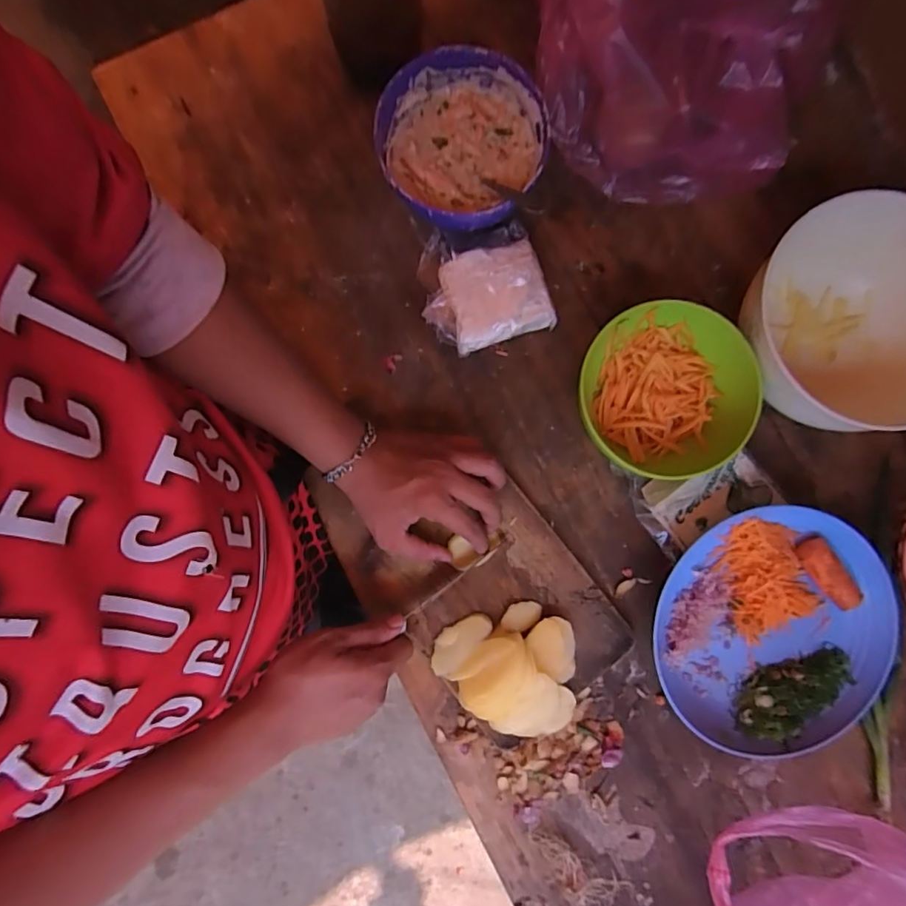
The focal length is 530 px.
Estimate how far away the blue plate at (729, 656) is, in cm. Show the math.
Edge pixels: (777, 507), (777, 759)
Real span ≈ 22.4 cm
Apparent span = 759 - 507 = 252 px
Depth = focal length × real span / apparent span = 530 × 22.4 / 252 = 47.1 cm
